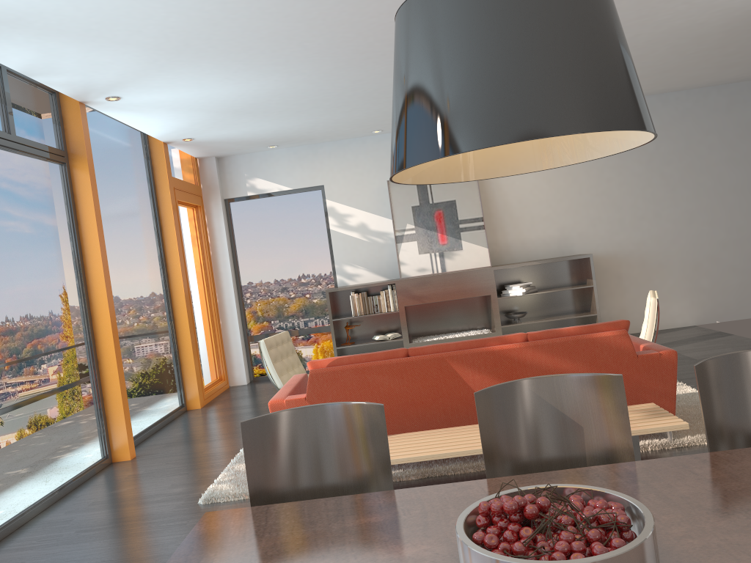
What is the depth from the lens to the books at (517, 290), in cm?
838.5
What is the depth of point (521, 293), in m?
8.367
